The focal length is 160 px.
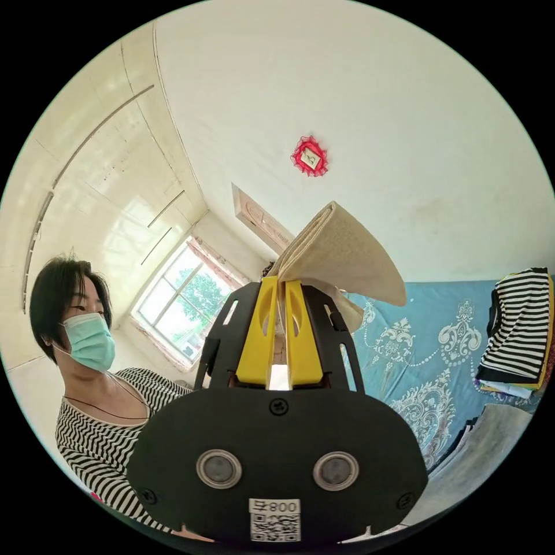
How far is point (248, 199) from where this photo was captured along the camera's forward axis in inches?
70.50

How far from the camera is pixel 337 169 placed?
2.146ft

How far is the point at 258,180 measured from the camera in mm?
1204

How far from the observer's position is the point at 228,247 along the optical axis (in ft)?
11.587

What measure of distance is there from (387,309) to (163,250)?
4060 millimetres

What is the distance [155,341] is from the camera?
3185 millimetres

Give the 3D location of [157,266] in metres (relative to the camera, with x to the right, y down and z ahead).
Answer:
(-2.987, -0.389, 3.272)

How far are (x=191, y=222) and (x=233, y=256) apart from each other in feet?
4.158

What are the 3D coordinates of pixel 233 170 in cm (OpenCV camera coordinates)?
(-44.1, -106.6, 129.4)

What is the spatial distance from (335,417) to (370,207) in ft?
3.013

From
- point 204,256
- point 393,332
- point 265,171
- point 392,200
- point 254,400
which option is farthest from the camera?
point 204,256

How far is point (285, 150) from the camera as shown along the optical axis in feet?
2.431

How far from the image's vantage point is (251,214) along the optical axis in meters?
2.175

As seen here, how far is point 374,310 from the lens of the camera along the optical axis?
104.1cm

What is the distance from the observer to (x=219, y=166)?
4.509ft

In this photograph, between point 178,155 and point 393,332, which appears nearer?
point 393,332

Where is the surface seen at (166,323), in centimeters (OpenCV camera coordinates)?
(-288.9, 103.4, 345.8)

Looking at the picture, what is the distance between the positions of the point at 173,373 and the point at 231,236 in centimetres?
378.7

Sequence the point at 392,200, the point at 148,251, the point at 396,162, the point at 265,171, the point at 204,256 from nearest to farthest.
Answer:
the point at 396,162 → the point at 392,200 → the point at 265,171 → the point at 148,251 → the point at 204,256

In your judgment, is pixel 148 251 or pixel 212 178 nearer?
pixel 212 178

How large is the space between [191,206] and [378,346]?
3561 millimetres

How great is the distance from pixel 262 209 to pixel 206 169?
0.925 m

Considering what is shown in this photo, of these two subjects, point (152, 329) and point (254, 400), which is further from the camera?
point (152, 329)
